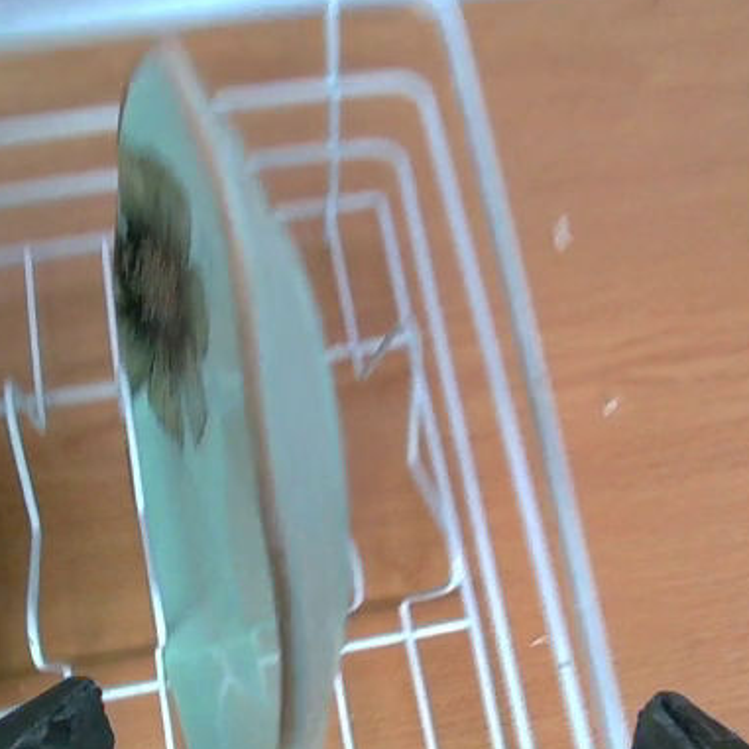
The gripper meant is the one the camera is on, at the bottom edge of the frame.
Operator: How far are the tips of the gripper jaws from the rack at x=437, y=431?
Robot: ~21.9 cm.
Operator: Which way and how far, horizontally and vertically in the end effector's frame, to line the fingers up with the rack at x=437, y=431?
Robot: 2.3 cm right, 6.1 cm down.
